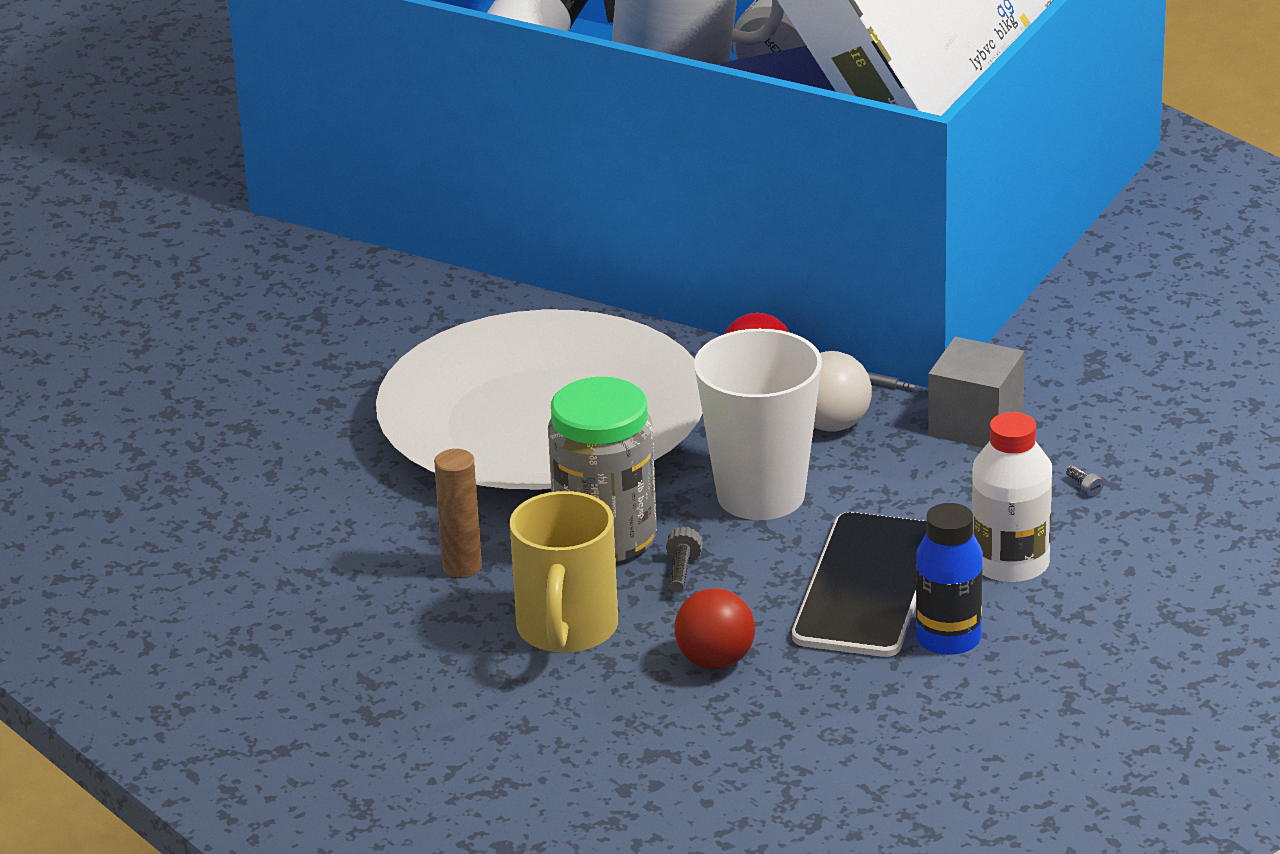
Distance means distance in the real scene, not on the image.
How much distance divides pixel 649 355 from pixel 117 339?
40.4 cm

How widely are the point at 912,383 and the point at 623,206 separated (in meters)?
0.251

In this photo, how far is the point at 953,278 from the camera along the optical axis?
9.077ft

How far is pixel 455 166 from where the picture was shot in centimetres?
292.8

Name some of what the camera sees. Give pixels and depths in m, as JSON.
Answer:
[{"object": "plate", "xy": [514, 385], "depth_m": 2.827}, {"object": "cup", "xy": [759, 418], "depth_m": 2.621}]

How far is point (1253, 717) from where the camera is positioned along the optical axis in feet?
8.123

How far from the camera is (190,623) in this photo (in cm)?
260.2

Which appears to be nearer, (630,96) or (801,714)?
(801,714)

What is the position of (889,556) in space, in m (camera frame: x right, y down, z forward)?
(0.168, 0.087, 2.624)

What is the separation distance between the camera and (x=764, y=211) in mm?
2804

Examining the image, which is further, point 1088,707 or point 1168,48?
point 1168,48

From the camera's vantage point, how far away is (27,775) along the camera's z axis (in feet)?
11.400

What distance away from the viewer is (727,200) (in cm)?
281.5

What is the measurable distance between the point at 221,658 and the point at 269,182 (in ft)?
1.892

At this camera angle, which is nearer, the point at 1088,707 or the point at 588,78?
the point at 1088,707

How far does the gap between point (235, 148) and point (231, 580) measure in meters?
0.604

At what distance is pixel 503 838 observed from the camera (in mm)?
2402

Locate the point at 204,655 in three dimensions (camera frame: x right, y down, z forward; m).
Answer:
(-0.287, 0.151, 2.571)
